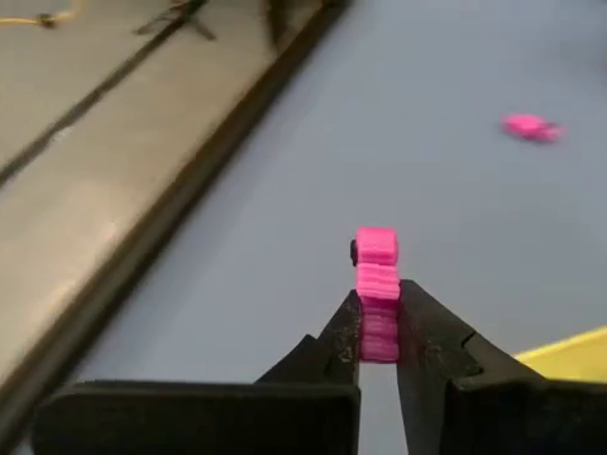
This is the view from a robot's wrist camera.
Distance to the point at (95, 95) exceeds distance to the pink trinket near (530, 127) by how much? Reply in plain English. The offset in depth of the point at (95, 95) relative to the pink trinket near (530, 127) is 145.6 cm.
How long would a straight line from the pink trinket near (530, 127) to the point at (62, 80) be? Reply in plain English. The pink trinket near (530, 127) and the point at (62, 80) are 203.1 cm apart.
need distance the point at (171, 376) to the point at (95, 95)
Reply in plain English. From the point at (171, 376) to the point at (95, 95) it is 185.3 cm.
